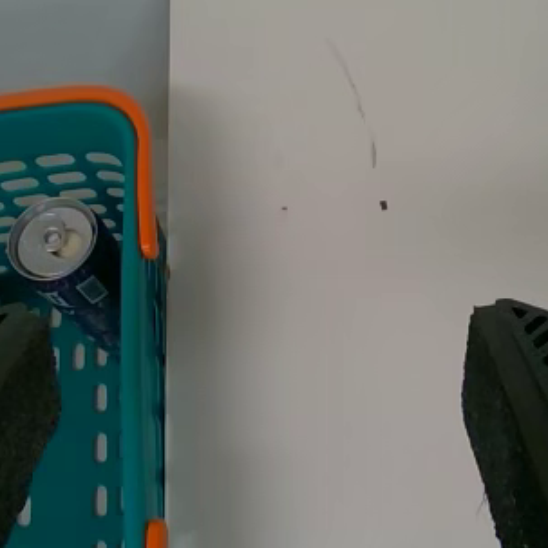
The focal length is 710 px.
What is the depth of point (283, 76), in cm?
45.5
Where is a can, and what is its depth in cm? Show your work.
Location: (60, 250)
Edge pixels: (52, 302), (112, 237)
Apparent size = √((112 − 52)² + (302 − 237)²) = 88 px
Actual size ≈ 5.3 cm
Depth = focal length × actual size ÷ apparent size = 710 × 5.3 ÷ 88 = 42.8 cm
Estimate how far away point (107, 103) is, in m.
0.40
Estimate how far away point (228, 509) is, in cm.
34.9
